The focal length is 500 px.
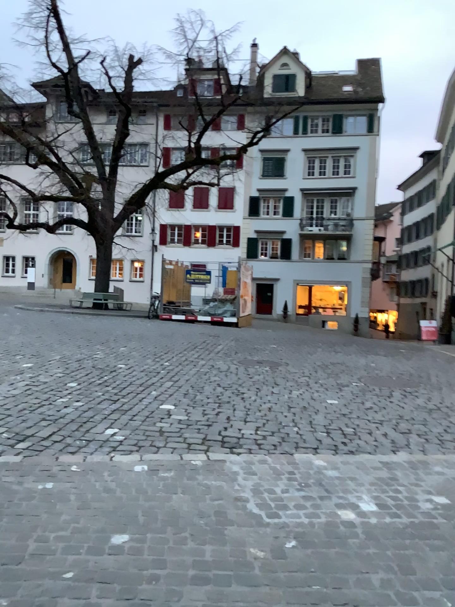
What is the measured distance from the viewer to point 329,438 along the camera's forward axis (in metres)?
4.52

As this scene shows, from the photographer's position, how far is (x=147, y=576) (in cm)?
227

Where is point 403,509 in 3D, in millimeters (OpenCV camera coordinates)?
(1109, 1339, 3139)

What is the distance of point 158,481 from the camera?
3355mm

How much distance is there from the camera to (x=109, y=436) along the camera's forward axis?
4.34 m

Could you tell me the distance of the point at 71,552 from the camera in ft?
7.87

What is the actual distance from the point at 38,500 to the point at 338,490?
1.93 m

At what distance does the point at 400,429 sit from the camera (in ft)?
15.9

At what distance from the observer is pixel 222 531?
8.84 ft

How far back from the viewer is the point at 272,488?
3346 mm

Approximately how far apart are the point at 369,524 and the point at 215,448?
5.15 feet

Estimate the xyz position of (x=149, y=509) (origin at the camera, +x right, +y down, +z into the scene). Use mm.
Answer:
(-450, 1240, 2908)

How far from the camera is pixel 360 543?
8.81ft

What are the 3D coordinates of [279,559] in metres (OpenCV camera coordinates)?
(0.26, 1.30, 2.46)
